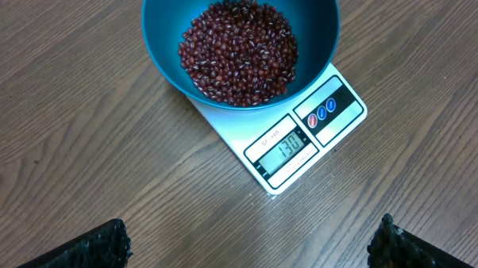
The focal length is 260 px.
**Question:** What is the separation between the fingertips and the white scale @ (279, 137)? Tell me briefly.
**Answer:** 196 mm in a straight line.

**Question:** Is the blue bowl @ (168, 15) less than 100 mm away from the gripper tips or not? Write 1 for yes and 0 for no.
**Answer:** 0

